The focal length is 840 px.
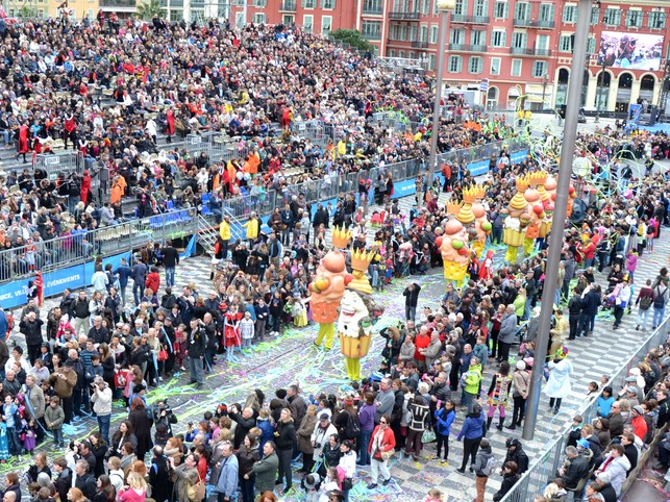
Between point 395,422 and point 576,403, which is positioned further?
point 576,403

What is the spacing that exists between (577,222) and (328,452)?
1795 centimetres

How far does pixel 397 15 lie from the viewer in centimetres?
6942

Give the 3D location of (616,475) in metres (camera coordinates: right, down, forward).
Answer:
(3.63, 2.91, 10.95)

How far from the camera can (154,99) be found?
30724mm

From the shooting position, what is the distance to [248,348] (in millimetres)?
18091

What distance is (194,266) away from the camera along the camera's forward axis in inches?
930

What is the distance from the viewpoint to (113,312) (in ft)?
55.0

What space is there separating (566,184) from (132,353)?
26.1 feet

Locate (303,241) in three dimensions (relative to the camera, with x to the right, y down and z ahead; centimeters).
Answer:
(-97, -30, 2555)

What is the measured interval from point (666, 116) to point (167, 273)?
54.2 metres

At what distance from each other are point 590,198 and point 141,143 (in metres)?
16.0

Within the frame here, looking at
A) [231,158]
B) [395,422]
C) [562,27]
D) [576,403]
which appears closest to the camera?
[395,422]

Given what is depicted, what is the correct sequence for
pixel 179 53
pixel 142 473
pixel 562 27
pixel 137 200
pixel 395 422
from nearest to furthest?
pixel 142 473 → pixel 395 422 → pixel 137 200 → pixel 179 53 → pixel 562 27

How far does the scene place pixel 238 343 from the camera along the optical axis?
17.5 meters

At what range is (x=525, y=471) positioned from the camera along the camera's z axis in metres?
11.8

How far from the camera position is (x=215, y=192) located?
84.2 feet

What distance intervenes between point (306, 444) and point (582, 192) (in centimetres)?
2096

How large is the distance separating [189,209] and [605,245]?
39.8 feet

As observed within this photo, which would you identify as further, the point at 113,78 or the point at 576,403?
the point at 113,78

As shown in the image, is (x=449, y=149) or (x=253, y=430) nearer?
(x=253, y=430)

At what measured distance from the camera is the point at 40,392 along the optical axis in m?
12.8

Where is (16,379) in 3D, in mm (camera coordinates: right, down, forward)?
(-5132, 2067, 13044)
